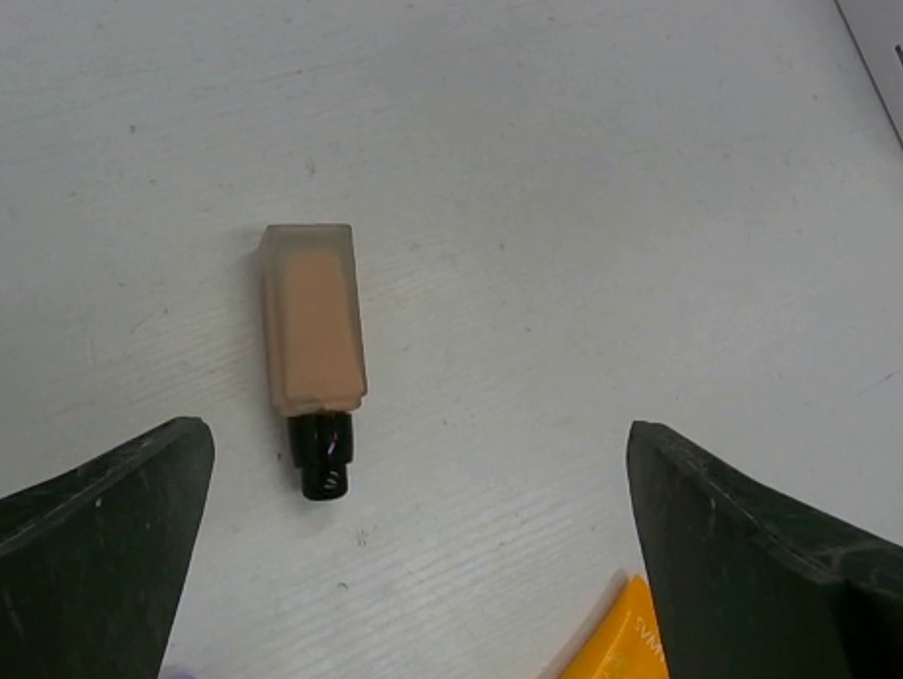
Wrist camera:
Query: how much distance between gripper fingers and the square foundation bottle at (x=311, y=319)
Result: roughly 13.7 centimeters
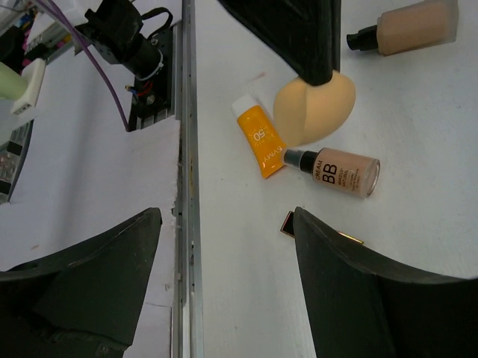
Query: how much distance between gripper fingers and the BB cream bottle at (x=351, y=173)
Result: roughly 15.3 centimeters
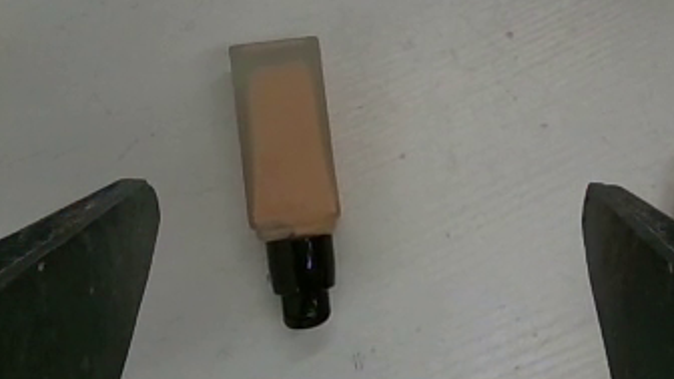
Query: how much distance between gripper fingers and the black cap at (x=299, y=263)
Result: roughly 13.1 centimeters
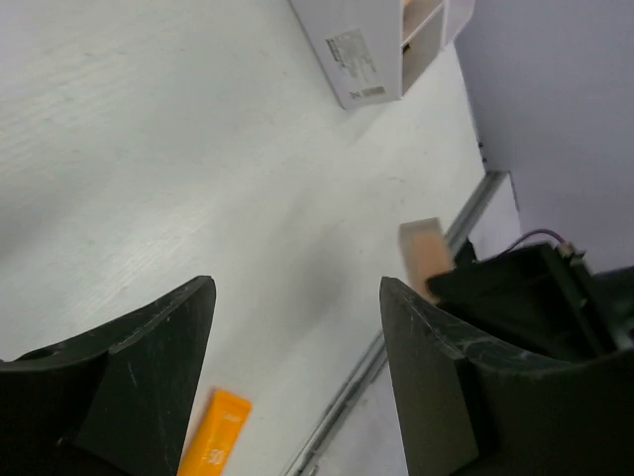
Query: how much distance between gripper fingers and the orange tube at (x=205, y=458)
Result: roughly 23.4 centimeters
